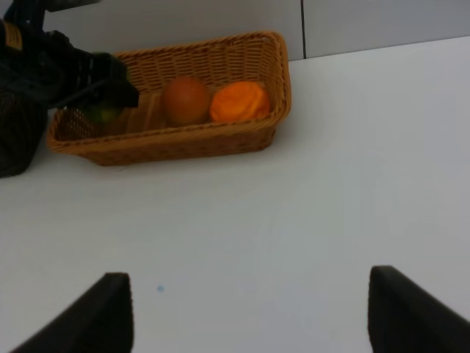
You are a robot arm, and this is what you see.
(1) How far is it from the fingertips to the tan basket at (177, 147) (metres)?
Solution: 0.412
